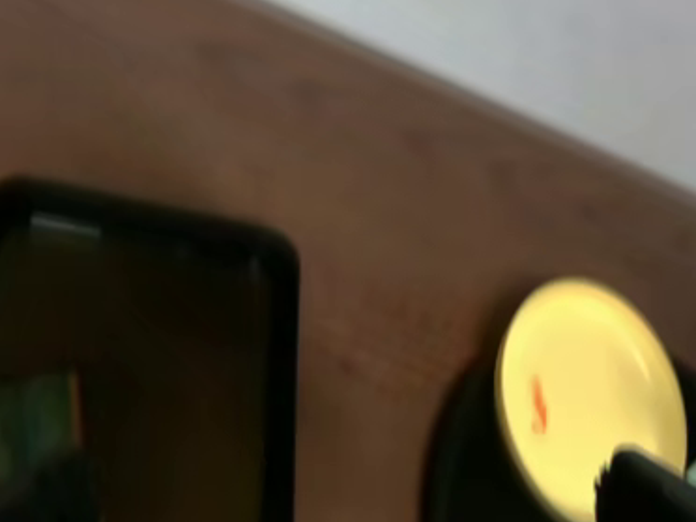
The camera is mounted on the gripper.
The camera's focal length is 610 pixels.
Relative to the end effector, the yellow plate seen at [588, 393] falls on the right.
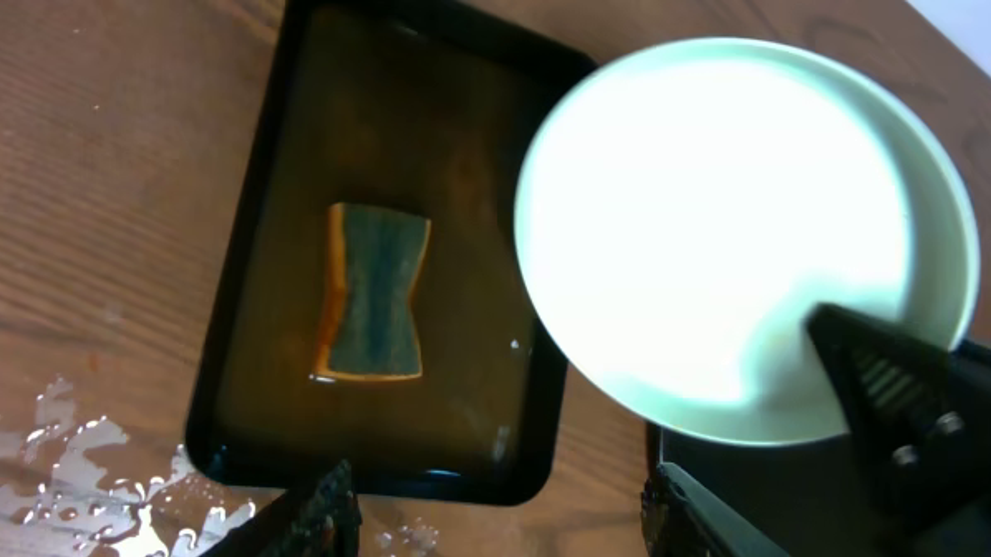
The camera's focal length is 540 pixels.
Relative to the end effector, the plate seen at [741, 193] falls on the right.
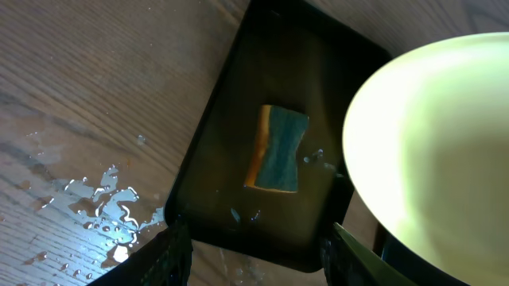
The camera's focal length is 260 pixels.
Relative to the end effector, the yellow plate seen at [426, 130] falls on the right.
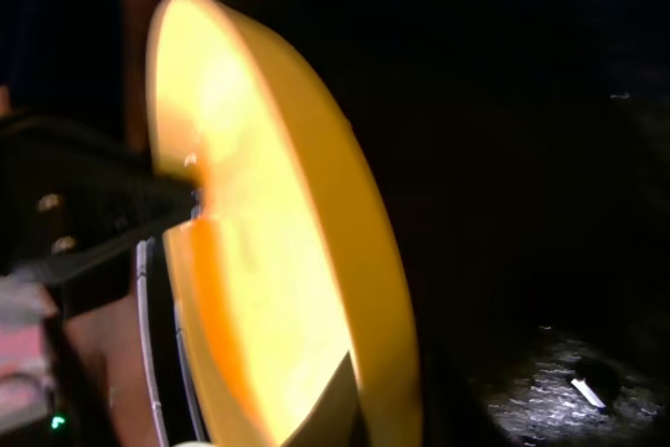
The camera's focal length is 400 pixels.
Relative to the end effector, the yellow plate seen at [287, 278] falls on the left.
